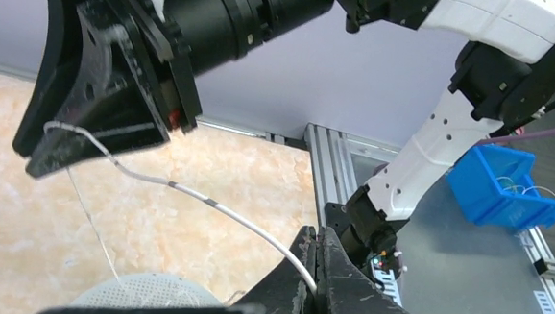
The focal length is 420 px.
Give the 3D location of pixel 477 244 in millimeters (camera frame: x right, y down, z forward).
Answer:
(418, 182, 821)

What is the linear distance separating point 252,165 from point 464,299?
0.454m

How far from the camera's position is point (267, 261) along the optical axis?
2.058ft

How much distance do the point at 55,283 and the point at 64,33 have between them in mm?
390

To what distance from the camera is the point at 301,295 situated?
0.085 metres

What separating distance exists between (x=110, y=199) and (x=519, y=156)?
2.791ft

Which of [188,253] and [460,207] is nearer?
[188,253]

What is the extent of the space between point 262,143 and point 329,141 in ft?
0.517

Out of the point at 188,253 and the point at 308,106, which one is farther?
the point at 308,106

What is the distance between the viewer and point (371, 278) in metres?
0.670

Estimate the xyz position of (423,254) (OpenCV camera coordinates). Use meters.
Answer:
(0.275, 0.184, 0.748)

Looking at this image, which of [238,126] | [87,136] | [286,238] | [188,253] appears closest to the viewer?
[87,136]

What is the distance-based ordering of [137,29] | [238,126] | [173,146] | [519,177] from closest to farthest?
[137,29] < [173,146] < [238,126] < [519,177]

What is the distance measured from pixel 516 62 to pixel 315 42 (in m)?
0.415

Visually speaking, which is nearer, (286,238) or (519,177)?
(286,238)

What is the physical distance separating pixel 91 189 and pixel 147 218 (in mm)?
88

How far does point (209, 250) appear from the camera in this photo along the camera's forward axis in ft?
2.001

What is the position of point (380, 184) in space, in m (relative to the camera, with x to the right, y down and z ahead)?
(0.145, 0.039, 0.570)

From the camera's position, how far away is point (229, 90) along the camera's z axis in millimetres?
832

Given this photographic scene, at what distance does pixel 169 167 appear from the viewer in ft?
2.260

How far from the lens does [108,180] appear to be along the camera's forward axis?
635mm

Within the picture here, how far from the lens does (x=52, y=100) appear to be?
0.242 meters

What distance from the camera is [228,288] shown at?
22.67 inches
